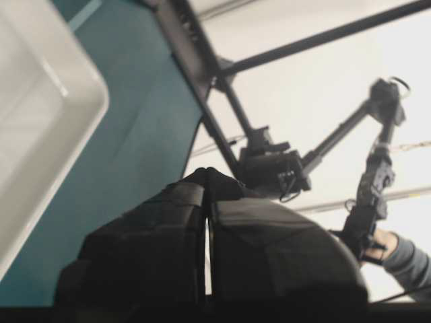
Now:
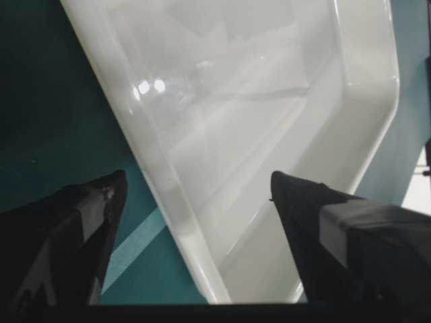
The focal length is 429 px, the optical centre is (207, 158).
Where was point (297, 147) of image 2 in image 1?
[14, 152]
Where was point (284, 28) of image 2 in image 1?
out of view
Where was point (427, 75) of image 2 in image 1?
[177, 66]
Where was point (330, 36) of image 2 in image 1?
[27, 61]
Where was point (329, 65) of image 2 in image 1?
[35, 83]
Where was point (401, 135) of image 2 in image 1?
[159, 119]
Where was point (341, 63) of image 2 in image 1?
[50, 79]
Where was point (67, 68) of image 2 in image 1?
out of view
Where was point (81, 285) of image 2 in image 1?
out of view
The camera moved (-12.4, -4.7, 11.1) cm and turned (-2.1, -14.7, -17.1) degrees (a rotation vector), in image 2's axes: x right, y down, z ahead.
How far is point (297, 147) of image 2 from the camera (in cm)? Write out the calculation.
Match in image 1: (14, 152)
Lens distortion: small
With the camera's turn undone = (14, 152) rotated by (2.1, 14.7, 17.1) degrees = (145, 101)
Disparity in x = 145 − 297 = -152 px
Pixels from centre = 145 − 207 = -62 px
Depth = (focal length × move right − pixels from centre × move ahead) ÷ disparity = (429 × (-12.4) − (-62) × 11.1) ÷ (-152) = (-5319.6 − (-688.2)) ÷ (-152) = -4631.4 ÷ (-152) = 30.5 cm
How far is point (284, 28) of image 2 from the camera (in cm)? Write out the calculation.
Match in image 1: out of view, so can't triangulate
Depth by eye ≈ 27.8 cm
